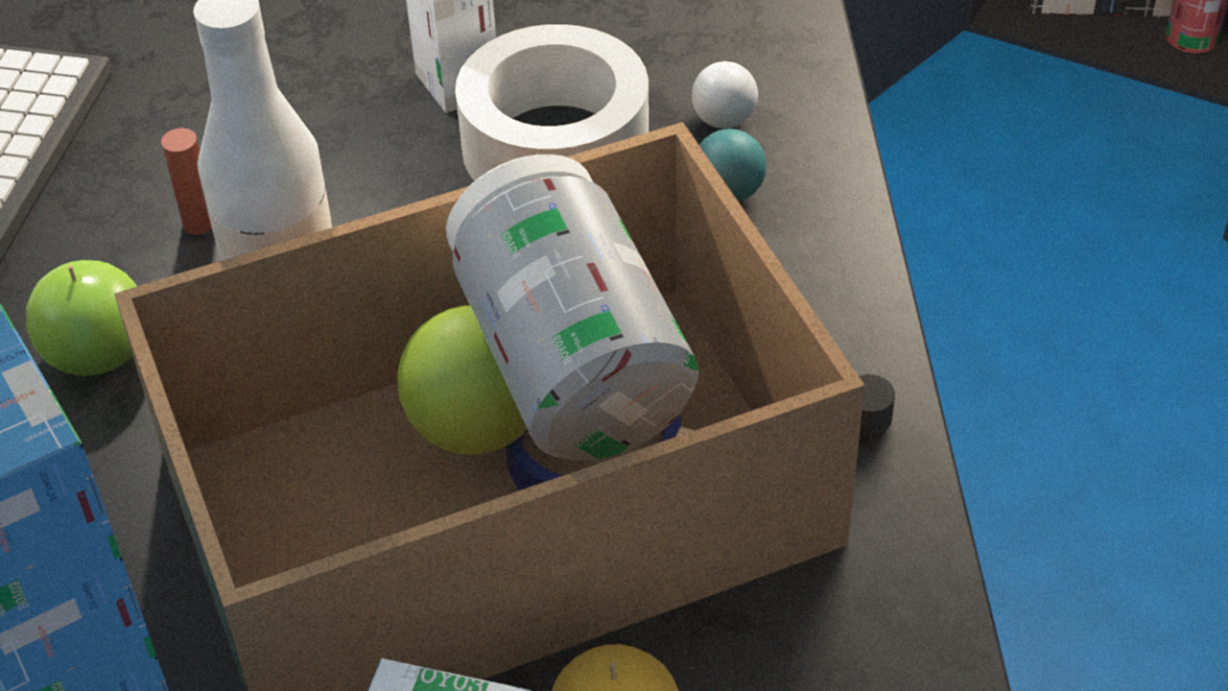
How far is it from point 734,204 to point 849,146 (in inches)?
9.00

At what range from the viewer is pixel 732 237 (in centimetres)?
97.4

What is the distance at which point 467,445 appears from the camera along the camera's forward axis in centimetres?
95.7

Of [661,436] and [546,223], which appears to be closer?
[546,223]

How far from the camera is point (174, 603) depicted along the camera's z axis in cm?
96.1

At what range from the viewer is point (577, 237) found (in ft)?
2.924

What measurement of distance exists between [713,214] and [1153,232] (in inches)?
54.30

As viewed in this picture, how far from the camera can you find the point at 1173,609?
1.891m

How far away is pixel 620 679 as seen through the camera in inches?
33.83

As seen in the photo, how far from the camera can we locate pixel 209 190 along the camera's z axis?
0.965 m

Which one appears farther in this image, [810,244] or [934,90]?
[934,90]

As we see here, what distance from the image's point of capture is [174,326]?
0.960 m

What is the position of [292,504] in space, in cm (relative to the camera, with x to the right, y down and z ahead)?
(-16.4, 8.1, 99.7)

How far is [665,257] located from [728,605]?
212 millimetres

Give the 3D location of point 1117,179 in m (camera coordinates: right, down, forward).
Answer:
(0.595, -0.196, 2.307)

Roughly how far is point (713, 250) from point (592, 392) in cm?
17.4

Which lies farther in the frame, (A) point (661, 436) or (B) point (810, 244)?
(B) point (810, 244)
